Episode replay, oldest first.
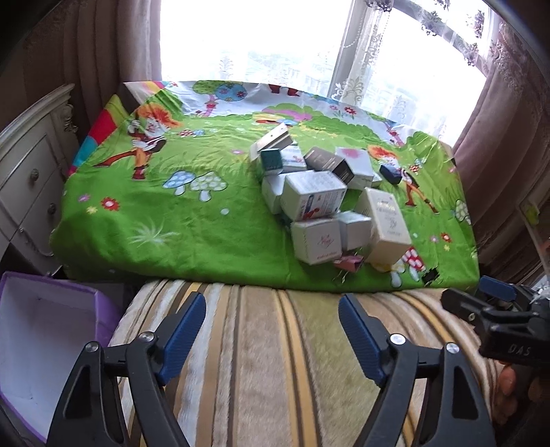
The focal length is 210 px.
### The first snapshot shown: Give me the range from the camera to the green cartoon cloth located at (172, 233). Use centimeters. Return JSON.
{"value_cm": 24.4}

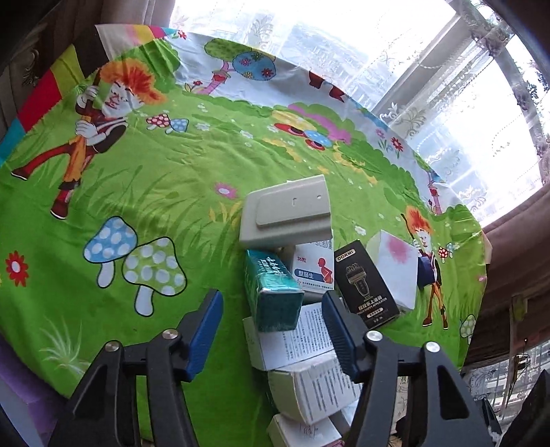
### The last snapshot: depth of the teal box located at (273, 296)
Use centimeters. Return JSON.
{"value_cm": 11.6}

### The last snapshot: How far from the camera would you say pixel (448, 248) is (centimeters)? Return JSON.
{"value_cm": 36.3}

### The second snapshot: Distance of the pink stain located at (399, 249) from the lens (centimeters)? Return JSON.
{"value_cm": 22.8}

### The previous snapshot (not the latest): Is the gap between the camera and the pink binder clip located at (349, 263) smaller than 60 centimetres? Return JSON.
{"value": true}

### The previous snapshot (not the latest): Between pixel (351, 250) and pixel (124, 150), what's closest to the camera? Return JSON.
{"value": "pixel (351, 250)"}

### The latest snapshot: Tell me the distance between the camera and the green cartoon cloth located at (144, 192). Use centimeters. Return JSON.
{"value_cm": 18.1}

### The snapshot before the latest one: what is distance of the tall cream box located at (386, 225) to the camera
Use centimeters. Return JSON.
{"value_cm": 23.7}

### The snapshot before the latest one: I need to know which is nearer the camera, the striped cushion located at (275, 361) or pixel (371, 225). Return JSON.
{"value": "striped cushion located at (275, 361)"}

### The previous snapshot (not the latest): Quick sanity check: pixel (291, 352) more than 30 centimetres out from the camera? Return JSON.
{"value": false}

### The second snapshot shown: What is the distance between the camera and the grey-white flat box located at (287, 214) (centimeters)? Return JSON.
{"value_cm": 17.2}

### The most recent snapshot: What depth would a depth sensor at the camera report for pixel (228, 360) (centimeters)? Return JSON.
{"value_cm": 14.8}

